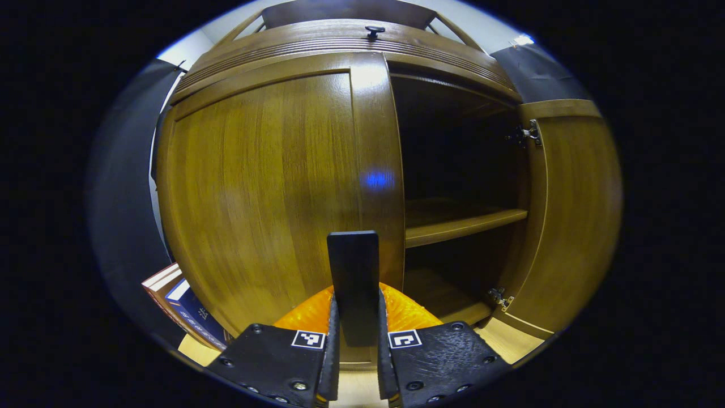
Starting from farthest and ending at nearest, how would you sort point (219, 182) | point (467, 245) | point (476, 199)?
point (467, 245) > point (476, 199) > point (219, 182)

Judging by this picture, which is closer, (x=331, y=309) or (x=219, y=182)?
(x=331, y=309)

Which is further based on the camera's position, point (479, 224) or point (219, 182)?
point (479, 224)

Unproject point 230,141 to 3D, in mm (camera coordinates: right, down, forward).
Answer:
(-109, -60, 112)

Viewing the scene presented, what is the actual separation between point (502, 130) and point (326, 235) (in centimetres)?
36.0

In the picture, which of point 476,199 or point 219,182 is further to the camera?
point 476,199

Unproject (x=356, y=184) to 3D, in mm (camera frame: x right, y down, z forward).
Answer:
(-4, -18, 131)

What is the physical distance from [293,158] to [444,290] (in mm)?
491

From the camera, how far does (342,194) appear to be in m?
0.131

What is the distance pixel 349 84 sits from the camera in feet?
0.383

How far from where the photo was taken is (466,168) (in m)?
0.367

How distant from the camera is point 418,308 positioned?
0.281ft

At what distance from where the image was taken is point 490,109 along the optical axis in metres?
0.216

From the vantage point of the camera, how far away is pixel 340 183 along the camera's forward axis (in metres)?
0.130

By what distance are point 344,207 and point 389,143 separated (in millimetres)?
65

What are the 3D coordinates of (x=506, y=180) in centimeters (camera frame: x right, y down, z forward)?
(26.6, -5.3, 25.3)

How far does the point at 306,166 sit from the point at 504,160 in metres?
0.336

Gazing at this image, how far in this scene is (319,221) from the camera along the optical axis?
133 mm

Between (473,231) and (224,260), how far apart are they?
0.271 m

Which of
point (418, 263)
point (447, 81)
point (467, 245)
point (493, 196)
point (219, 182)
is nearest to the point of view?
point (219, 182)

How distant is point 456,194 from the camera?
0.413 metres

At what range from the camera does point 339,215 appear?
134 mm

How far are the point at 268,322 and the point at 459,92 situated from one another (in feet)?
1.351
